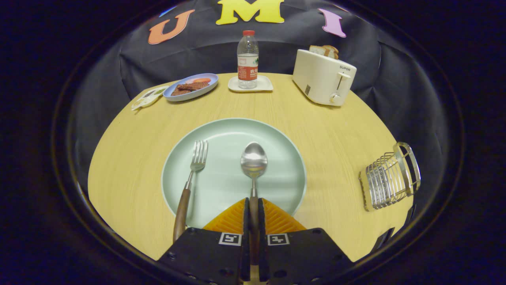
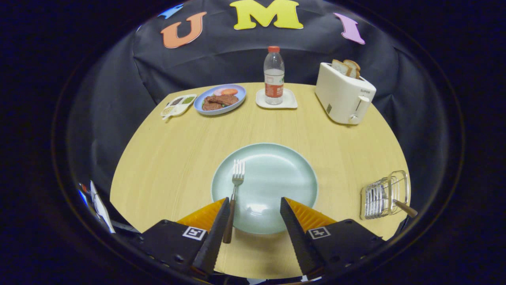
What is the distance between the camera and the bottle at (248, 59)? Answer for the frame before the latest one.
27 centimeters
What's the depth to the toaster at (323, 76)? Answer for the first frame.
24 centimeters
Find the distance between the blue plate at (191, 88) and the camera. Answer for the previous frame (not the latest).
33 centimeters
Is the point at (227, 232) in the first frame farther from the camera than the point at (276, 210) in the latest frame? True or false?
false
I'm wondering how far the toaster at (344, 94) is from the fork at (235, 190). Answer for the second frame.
38 centimeters
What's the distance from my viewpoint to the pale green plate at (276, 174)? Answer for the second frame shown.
26 centimeters
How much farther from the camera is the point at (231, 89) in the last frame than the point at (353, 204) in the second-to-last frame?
34 centimeters
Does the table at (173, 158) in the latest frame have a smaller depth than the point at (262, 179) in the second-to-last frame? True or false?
false
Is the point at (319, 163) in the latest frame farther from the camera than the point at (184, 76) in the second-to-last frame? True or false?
false
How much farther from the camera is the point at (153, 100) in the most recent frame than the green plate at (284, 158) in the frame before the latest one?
47 centimeters
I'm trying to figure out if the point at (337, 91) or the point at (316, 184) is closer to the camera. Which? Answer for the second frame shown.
the point at (316, 184)
